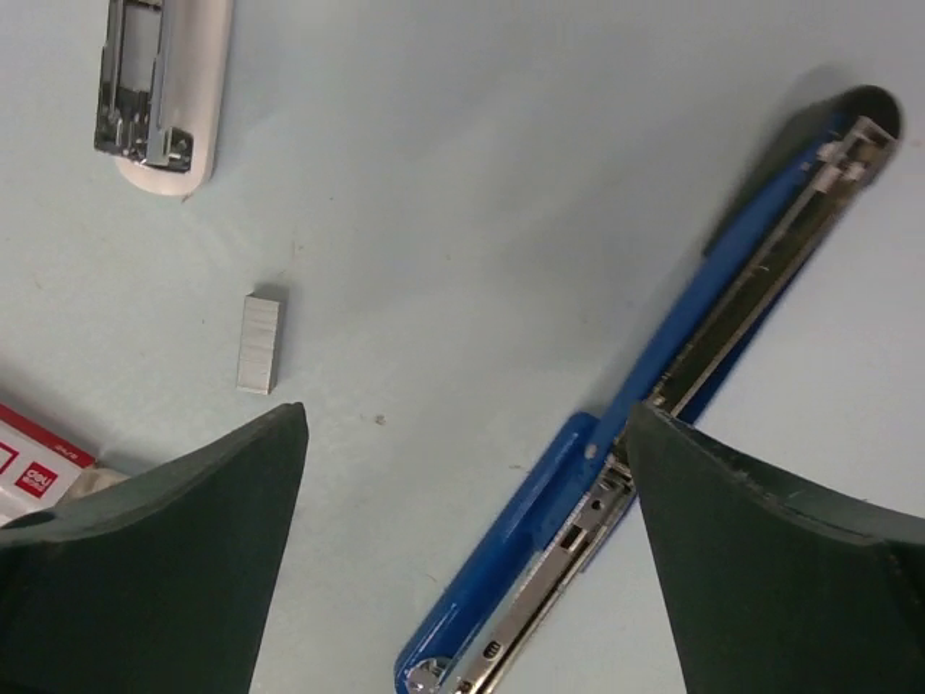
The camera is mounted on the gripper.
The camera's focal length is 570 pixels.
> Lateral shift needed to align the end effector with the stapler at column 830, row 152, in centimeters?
Right 11.3cm
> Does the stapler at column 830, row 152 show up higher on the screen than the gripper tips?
Yes
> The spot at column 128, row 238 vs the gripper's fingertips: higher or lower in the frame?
Higher
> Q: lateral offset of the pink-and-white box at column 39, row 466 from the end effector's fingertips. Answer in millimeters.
Left 156mm
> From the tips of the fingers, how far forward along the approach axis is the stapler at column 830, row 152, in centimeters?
About 7.5cm
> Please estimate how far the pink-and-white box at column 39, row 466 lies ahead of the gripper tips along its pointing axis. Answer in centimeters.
About 1.5cm
